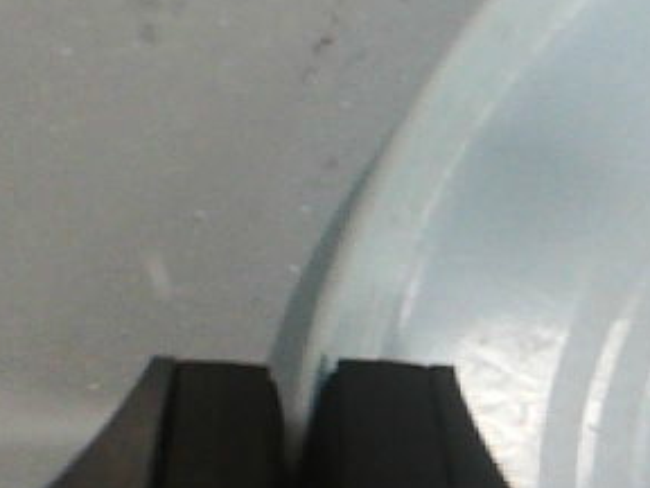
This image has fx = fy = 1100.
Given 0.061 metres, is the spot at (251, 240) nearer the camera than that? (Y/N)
N.
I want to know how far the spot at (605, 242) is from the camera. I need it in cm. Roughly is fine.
Roughly 13 centimetres from the viewpoint.
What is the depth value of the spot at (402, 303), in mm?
Maybe 131 millimetres.
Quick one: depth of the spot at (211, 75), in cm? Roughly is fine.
I'd say 13 centimetres.
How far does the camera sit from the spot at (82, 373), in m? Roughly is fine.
About 0.13 metres from the camera.
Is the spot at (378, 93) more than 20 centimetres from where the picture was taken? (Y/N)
N.
